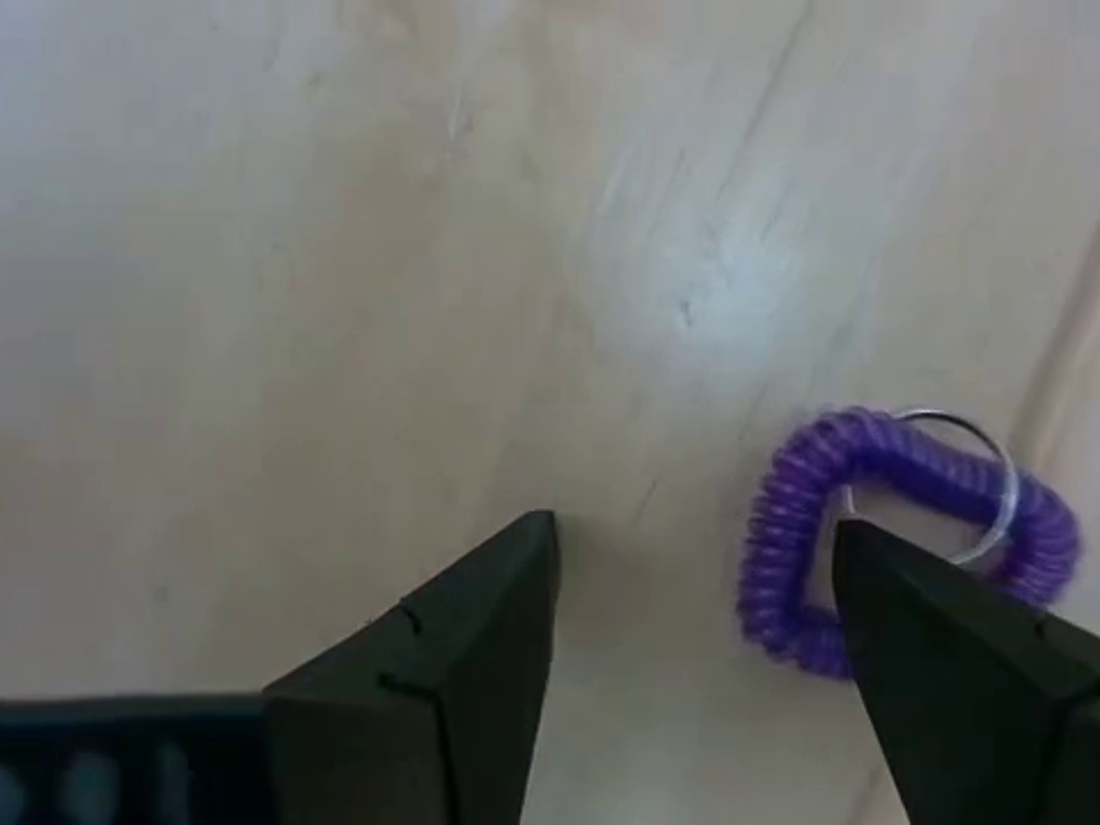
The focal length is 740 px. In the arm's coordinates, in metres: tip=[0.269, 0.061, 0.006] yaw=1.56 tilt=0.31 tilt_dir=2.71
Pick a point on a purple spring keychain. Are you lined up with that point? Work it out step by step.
Purple spring keychain: at (860, 448)
Spot straight below the gripper: (699, 545)
Error right in the picture ≈ 0.022 m
Error up in the picture ≈ 0.015 m
Picture right, in the arm's axes = (cos(yaw), sin(yaw)) = (cos(1.56), sin(1.56)) = (0.011, 1.000)
Picture up, in the arm's axes = (-sin(yaw), cos(yaw)) = (-1.000, 0.011)
Move = error right × picture right + error up × picture up = 0.022 × (0.011, 1.000) + 0.015 × (-1.000, 0.011) = (-0.015, 0.022) m
New position = tip + move = (0.269, 0.061) + (-0.015, 0.022) = (0.254, 0.083) m
Distance to move = √((-0.015)² + 0.022²) = 0.027 m
Lined up (within 0.02 m)? 0.027 ≥ 0.02, so no
